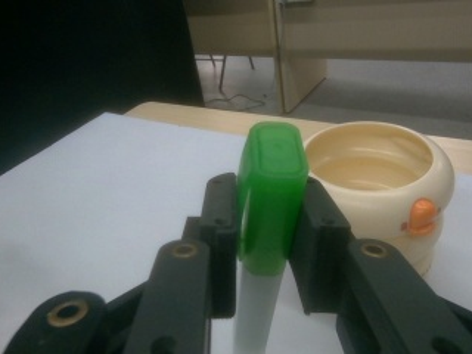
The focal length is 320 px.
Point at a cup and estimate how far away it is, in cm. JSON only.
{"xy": [382, 168], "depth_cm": 24.2}
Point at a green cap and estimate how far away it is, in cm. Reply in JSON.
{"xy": [267, 214], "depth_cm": 8.6}
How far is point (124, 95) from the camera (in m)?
1.18
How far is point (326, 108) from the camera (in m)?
1.79
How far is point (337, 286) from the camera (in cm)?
7.8
